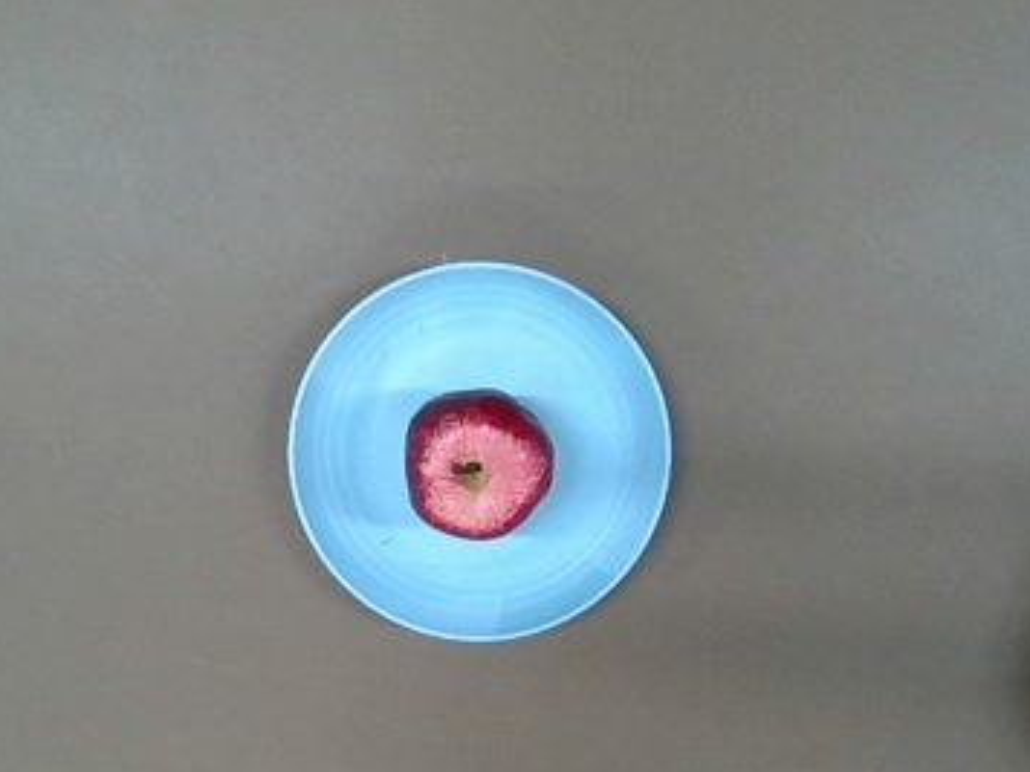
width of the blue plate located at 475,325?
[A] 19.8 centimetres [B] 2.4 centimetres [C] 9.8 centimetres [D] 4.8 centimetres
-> [A] 19.8 centimetres
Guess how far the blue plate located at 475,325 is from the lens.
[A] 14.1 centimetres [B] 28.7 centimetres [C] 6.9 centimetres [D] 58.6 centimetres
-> [D] 58.6 centimetres
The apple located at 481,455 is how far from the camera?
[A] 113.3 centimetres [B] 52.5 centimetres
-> [B] 52.5 centimetres
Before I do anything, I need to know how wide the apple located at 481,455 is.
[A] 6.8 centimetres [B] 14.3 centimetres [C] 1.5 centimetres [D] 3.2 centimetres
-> [A] 6.8 centimetres
